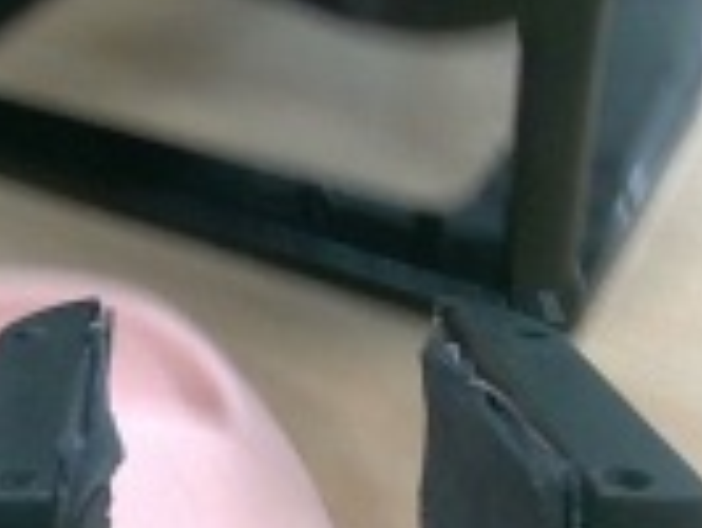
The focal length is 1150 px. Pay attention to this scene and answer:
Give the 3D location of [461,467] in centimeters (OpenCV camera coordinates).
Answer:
(0.9, 1.7, 9.5)

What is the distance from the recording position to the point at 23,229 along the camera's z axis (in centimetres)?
32.0

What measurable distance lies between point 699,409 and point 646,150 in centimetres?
8.1

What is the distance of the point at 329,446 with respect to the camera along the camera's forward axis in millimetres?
259

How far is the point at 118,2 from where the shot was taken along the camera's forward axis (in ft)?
1.361

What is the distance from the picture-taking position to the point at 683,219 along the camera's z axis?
0.314 m

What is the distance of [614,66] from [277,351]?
137 mm

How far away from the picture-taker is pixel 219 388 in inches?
8.79

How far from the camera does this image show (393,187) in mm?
329

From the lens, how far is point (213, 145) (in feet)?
1.137

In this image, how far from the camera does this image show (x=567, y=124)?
246 mm

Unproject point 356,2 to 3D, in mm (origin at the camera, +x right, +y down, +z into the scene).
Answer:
(0, -50, 226)

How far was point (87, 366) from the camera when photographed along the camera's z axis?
9.0cm

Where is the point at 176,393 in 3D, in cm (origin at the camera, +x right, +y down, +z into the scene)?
(-3.4, 2.5, 22.1)
